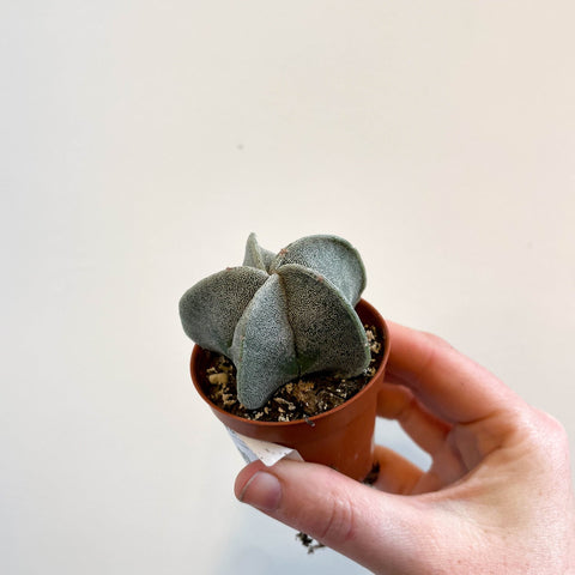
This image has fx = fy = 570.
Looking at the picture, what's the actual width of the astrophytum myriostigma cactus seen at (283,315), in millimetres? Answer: 46mm.
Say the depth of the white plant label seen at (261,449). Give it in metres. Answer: 0.156m.
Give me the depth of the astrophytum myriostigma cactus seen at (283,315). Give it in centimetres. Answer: 14.9cm.
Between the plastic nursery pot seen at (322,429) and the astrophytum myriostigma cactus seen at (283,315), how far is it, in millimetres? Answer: 34mm.
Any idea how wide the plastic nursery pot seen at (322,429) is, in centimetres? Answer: 4.8cm.
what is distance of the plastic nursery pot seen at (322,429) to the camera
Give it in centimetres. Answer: 15.6cm.
